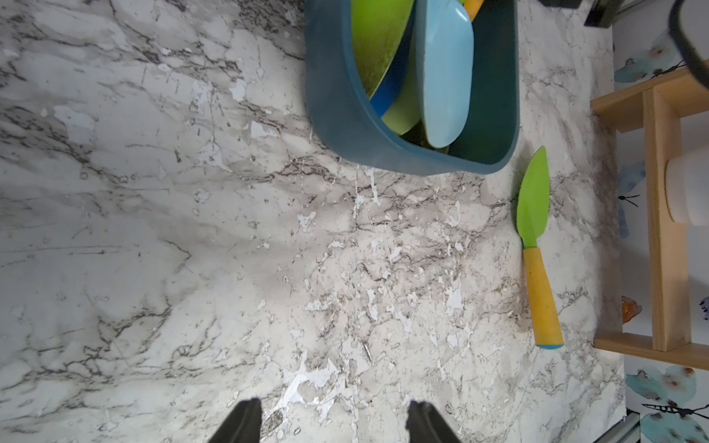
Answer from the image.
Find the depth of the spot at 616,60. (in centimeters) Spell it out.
Sixty-eight centimetres
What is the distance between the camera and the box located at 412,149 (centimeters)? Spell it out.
Eighteen centimetres
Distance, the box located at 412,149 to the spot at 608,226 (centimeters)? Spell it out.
Fifty-six centimetres
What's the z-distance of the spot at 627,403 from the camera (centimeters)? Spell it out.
Sixty-one centimetres
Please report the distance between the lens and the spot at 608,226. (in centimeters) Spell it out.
Fifty-six centimetres
